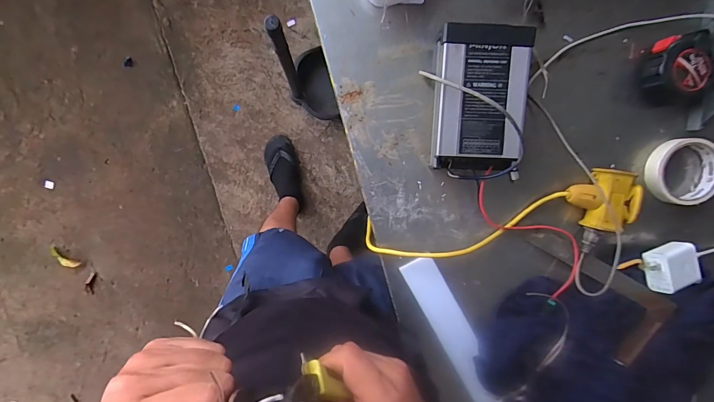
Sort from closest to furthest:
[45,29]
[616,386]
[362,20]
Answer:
[362,20]
[616,386]
[45,29]

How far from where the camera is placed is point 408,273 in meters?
0.530

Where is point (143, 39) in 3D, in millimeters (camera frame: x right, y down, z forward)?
(-736, -555, 1254)

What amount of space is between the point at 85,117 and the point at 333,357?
4.746 ft

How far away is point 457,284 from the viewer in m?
0.556

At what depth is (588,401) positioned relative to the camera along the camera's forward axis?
538 millimetres

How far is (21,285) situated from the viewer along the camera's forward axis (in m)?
1.343

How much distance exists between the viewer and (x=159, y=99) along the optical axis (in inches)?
50.27

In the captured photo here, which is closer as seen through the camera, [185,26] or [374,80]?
[374,80]

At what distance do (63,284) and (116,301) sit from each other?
0.657ft

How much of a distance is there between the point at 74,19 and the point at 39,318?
109.4 centimetres

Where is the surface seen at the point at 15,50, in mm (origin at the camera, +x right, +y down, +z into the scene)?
(-1177, -518, 1255)

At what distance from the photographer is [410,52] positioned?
49.0cm

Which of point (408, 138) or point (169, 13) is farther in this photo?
point (169, 13)

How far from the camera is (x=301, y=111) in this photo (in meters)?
1.276

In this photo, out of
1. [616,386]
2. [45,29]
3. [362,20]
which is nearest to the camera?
[362,20]

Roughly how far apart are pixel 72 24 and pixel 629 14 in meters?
1.570

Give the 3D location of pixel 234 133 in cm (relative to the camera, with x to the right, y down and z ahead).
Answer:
(-42.8, -23.8, 127.6)

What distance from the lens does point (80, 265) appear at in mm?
1330

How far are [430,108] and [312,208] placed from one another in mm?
872

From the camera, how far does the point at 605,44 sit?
508mm

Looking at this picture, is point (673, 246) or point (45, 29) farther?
point (45, 29)

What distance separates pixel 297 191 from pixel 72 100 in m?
0.843
